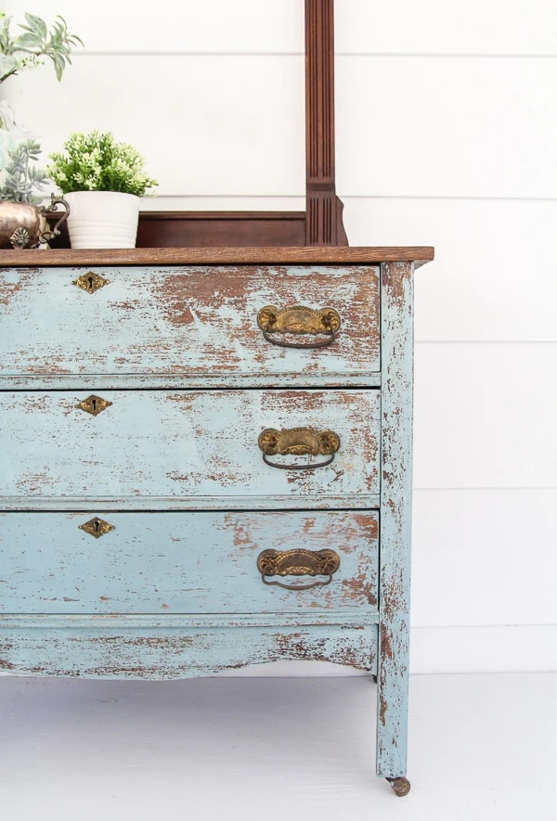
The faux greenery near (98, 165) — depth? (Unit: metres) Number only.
1.56
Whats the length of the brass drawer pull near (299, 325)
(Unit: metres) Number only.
0.12
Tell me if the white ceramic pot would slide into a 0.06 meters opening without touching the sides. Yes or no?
no
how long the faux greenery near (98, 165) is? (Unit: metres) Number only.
0.17
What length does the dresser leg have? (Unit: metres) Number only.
0.76
